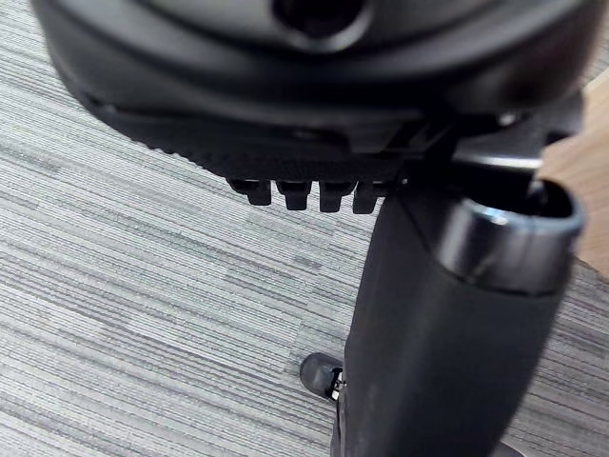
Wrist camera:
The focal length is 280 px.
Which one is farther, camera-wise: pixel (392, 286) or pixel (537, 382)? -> pixel (537, 382)
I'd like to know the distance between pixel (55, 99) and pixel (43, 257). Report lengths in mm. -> 287
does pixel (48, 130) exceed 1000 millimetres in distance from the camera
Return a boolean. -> False
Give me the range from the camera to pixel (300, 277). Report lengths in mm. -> 469
